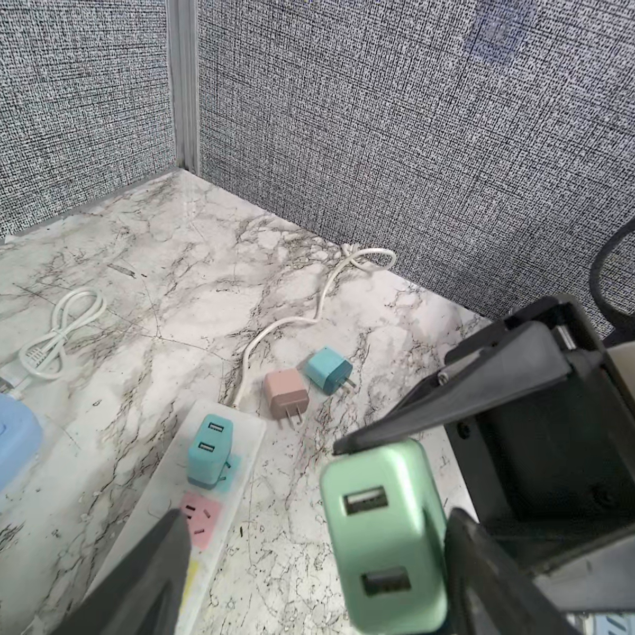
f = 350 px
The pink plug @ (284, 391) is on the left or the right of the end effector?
Hmm, left.
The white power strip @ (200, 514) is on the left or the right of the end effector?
Hmm, left.
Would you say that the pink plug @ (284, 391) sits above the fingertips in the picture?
Yes.
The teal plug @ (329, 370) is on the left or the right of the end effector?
Hmm, right.
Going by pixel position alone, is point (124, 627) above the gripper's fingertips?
No.
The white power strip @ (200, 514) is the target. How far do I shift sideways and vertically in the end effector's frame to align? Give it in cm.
The gripper should go 8.8 centimetres left and 16.9 centimetres down.
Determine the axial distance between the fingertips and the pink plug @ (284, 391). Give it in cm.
The pink plug @ (284, 391): 25.2 centimetres.
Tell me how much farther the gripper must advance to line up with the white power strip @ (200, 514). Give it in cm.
12.8 centimetres more.
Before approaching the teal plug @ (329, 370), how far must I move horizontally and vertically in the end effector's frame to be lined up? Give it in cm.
Aligning the claw with the teal plug @ (329, 370) in the gripper's own frame takes 2.5 centimetres right and 14.8 centimetres down.
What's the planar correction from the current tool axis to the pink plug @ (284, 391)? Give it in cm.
The in-plane displacement from the gripper axis to the pink plug @ (284, 391) amounts to 2.6 centimetres left and 14.9 centimetres down.
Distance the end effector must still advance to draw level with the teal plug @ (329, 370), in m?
0.290 metres.
